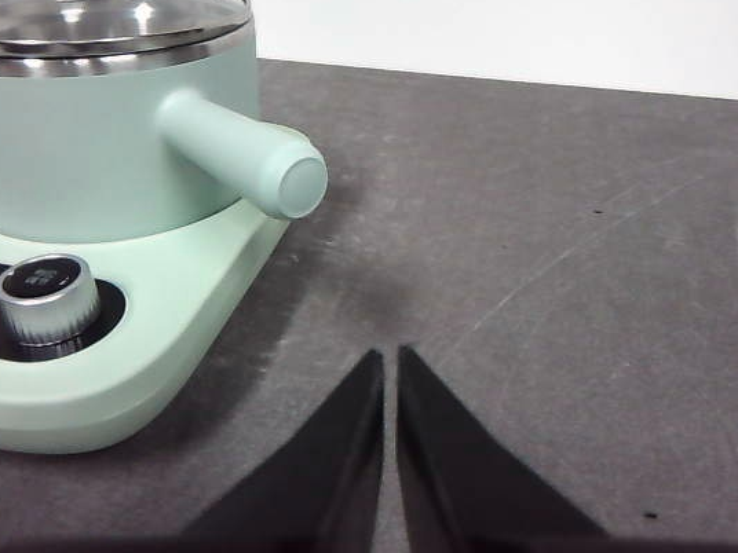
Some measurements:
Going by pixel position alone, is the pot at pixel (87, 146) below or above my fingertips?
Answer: In the picture, the pot at pixel (87, 146) is above the fingertips.
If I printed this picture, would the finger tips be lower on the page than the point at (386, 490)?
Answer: No.
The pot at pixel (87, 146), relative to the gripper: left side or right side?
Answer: Confirmed: left.
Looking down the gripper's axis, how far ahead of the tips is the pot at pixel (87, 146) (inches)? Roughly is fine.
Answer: 6 inches forward.
